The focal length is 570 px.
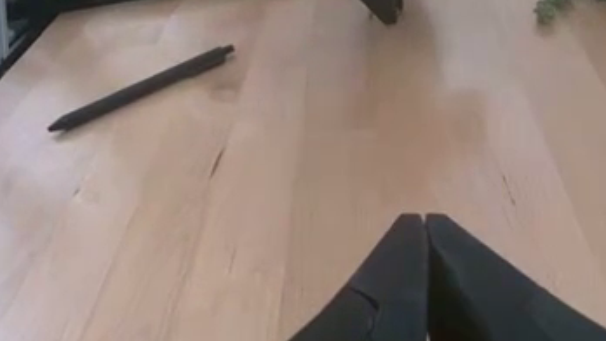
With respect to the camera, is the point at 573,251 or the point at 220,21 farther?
the point at 220,21

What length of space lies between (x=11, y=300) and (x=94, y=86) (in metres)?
0.208

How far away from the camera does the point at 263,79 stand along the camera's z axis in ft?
1.365

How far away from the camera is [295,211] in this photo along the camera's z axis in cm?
30.5

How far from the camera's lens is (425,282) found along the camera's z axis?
78 millimetres

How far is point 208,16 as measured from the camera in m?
0.527

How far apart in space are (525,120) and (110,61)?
13.59 inches

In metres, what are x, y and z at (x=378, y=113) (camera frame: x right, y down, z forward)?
(0.048, -0.036, 0.352)

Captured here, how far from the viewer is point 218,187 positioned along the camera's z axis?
335mm

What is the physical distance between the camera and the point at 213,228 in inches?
12.23

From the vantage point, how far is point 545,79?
0.340 metres

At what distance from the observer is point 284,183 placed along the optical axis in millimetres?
324

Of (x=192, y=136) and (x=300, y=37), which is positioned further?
(x=300, y=37)

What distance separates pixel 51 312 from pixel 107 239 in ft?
0.153

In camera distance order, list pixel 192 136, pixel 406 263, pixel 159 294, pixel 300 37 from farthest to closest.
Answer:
1. pixel 300 37
2. pixel 192 136
3. pixel 159 294
4. pixel 406 263

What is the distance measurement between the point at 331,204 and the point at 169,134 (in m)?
0.141

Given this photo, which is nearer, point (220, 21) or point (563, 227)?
point (563, 227)

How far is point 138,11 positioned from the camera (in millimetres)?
571

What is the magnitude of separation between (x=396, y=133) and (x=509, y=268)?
10.16 inches

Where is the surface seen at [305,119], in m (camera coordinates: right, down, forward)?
(0.003, -0.033, 0.367)

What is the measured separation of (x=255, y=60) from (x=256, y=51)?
1.3 cm

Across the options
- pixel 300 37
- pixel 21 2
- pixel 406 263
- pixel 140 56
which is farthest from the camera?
pixel 21 2

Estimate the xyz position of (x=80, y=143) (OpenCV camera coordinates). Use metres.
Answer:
(-0.149, -0.019, 0.407)
